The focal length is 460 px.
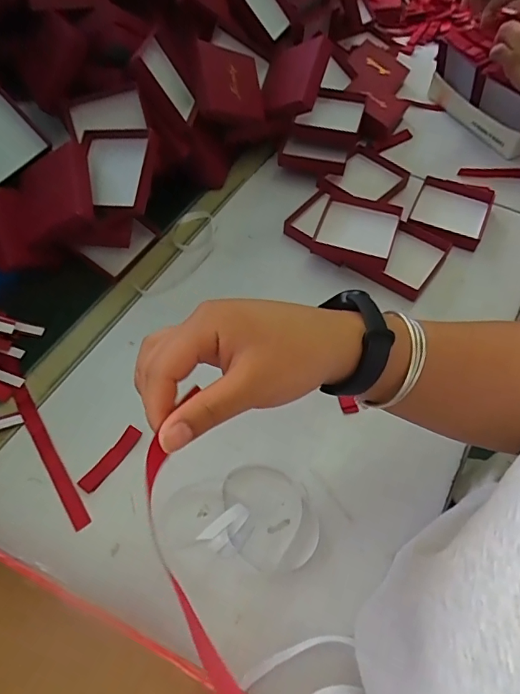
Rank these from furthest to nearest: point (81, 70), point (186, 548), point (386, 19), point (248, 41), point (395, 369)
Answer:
point (386, 19)
point (248, 41)
point (81, 70)
point (186, 548)
point (395, 369)

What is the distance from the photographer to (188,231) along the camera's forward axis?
606mm

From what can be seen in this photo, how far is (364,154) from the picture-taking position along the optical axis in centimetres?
66.7

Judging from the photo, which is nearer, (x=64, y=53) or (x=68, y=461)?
(x=68, y=461)

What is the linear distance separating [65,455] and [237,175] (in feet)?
1.45

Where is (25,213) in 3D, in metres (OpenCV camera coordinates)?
(-0.262, -0.149, 0.517)

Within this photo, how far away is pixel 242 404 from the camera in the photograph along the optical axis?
0.23 meters

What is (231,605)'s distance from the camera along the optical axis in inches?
15.18

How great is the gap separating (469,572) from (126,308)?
0.45 metres

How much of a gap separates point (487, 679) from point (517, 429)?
6.49 inches

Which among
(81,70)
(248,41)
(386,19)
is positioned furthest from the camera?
(386,19)

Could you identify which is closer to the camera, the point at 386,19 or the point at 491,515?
the point at 491,515

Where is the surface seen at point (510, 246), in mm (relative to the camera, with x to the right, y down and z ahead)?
(327, -132, 605)

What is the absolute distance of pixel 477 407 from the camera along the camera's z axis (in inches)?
12.20

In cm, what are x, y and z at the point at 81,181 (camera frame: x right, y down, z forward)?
(-19.2, -17.8, 49.8)

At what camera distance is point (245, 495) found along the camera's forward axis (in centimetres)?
43.6

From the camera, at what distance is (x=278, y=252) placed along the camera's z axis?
0.59 m

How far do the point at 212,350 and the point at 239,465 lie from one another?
0.787ft

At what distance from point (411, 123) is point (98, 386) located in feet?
2.01

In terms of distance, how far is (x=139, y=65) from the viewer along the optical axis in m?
0.51

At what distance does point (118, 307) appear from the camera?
553 mm

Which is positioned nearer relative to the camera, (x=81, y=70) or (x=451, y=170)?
(x=81, y=70)
